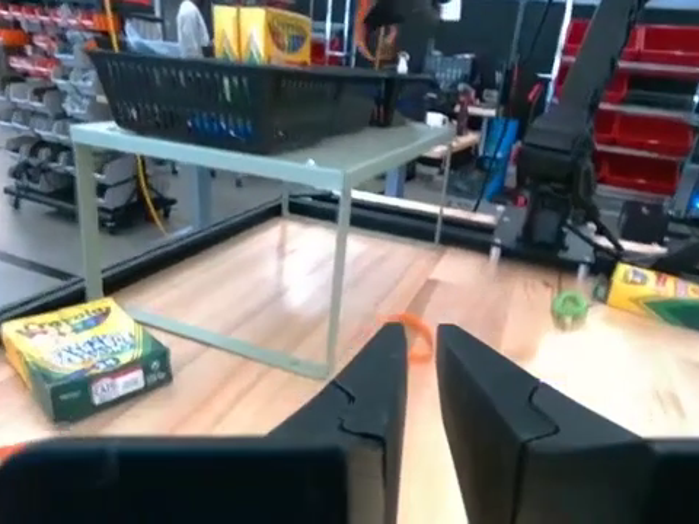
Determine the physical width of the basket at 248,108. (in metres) 0.054 m
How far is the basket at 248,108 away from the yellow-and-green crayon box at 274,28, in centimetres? 16.9 cm
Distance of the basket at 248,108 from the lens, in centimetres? 29.0 cm
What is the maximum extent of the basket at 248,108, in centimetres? 23.3 cm
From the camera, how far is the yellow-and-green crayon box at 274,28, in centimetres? 41.5 cm
